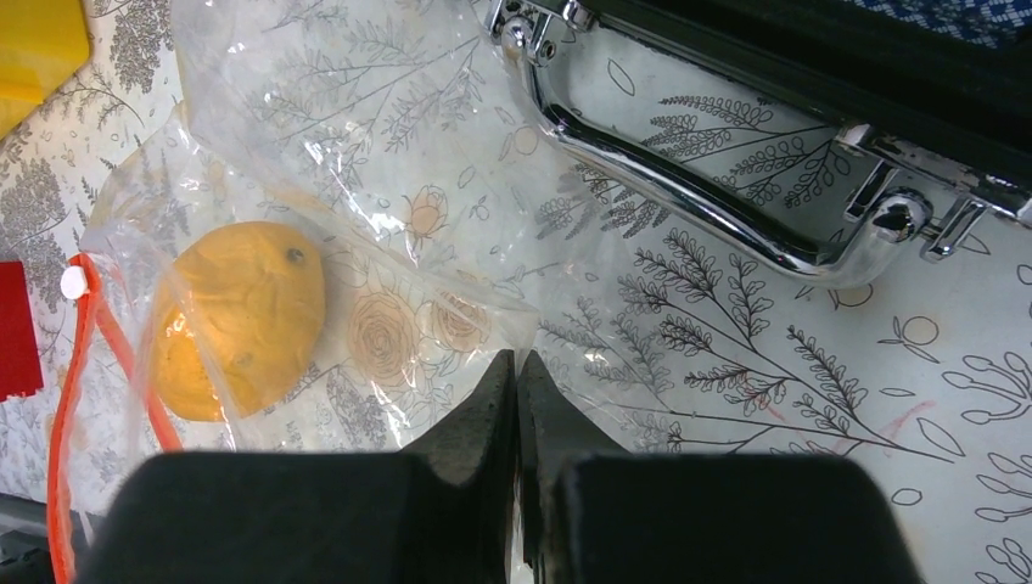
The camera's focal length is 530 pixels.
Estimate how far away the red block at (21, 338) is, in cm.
38.9
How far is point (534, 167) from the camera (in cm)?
16.8
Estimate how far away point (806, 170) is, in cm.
13.1
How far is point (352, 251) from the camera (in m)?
0.214
